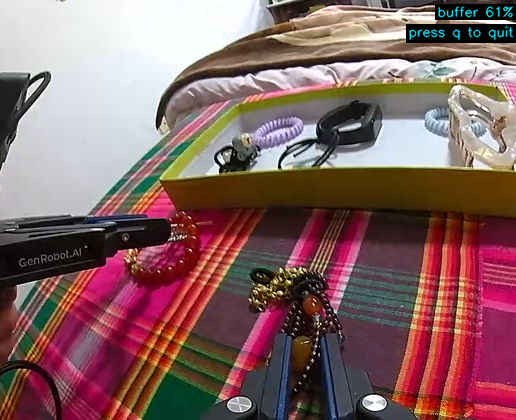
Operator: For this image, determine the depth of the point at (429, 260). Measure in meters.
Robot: 0.14m
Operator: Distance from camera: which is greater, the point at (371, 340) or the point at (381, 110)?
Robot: the point at (381, 110)
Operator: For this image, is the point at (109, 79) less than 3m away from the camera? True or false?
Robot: true
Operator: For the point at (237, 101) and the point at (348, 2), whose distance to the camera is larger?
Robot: the point at (348, 2)
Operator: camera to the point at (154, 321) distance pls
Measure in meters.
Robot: 0.18m
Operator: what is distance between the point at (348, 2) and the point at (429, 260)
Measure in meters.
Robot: 2.67m
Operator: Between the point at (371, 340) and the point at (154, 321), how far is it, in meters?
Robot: 0.13m
